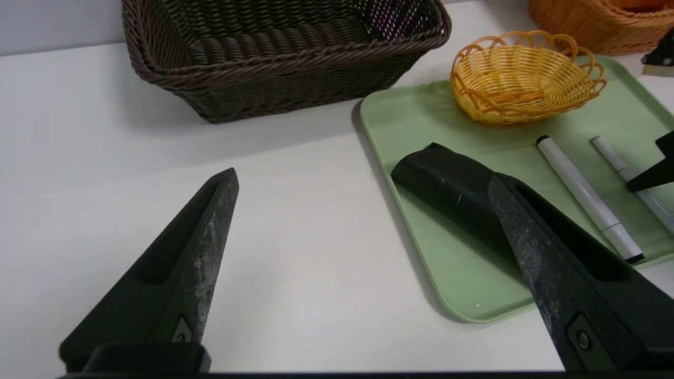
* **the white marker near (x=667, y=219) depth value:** 35.0 cm
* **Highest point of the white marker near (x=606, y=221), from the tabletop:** 1.6 cm
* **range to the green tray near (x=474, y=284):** 30.2 cm
